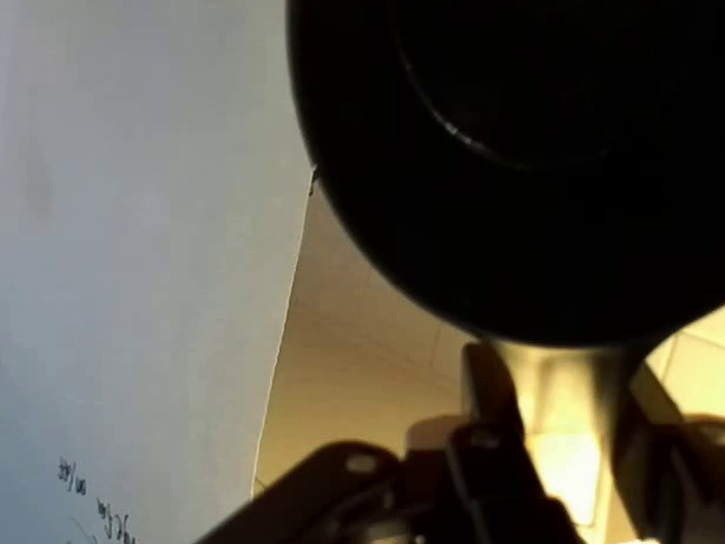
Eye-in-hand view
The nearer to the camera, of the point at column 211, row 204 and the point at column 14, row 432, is the point at column 211, row 204.
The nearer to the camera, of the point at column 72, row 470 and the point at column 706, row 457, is the point at column 706, row 457.
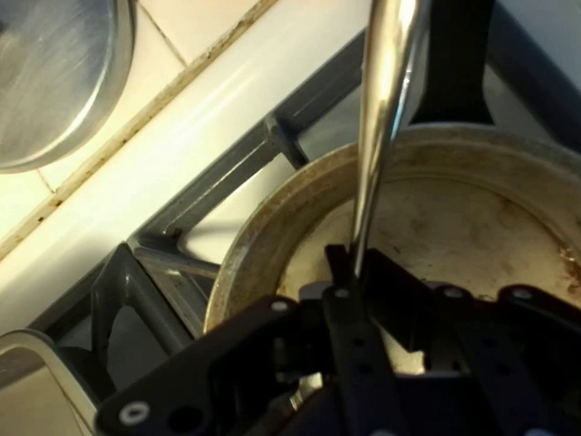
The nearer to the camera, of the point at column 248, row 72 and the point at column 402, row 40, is the point at column 402, row 40.
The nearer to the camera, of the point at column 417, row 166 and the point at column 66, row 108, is the point at column 417, row 166.
